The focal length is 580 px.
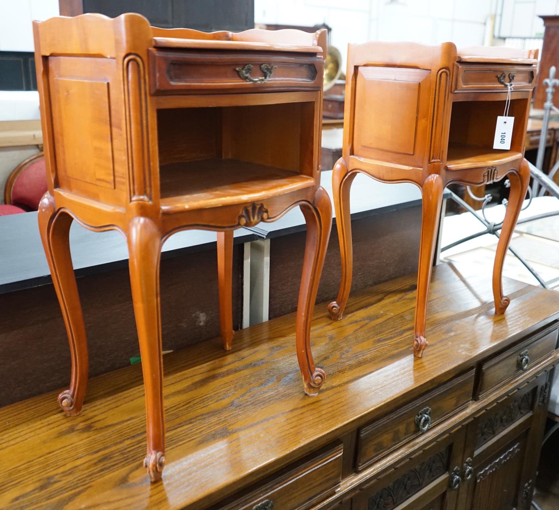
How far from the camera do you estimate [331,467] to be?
1.21 meters

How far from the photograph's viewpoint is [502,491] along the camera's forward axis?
189cm

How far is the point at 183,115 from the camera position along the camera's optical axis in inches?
51.5

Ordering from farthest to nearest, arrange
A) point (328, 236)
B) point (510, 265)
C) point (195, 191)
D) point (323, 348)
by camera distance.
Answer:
point (510, 265) → point (323, 348) → point (328, 236) → point (195, 191)

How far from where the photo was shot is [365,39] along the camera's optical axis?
18.3 ft

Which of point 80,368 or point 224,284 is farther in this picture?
point 224,284

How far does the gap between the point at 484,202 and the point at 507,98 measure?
2.72 feet

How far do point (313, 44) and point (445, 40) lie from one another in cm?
592

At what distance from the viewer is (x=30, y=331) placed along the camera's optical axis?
122 cm

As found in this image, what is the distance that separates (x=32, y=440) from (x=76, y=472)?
14cm

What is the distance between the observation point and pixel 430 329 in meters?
1.62

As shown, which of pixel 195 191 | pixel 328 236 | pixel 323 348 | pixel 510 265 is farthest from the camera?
pixel 510 265

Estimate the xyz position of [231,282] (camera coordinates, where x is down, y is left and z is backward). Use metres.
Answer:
(0.07, 0.12, -1.53)

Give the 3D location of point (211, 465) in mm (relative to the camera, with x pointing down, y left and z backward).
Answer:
(379, 123, -1053)

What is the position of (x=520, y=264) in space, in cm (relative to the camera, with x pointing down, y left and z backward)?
(5, -121, -294)

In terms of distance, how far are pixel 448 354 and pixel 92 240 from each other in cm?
93

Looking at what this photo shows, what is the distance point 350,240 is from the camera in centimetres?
162

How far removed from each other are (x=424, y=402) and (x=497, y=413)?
43 centimetres

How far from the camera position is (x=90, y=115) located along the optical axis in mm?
928

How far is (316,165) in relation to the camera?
115cm

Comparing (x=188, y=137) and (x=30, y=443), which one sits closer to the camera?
(x=30, y=443)

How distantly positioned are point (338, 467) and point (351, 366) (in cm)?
25

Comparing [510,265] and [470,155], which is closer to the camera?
[470,155]
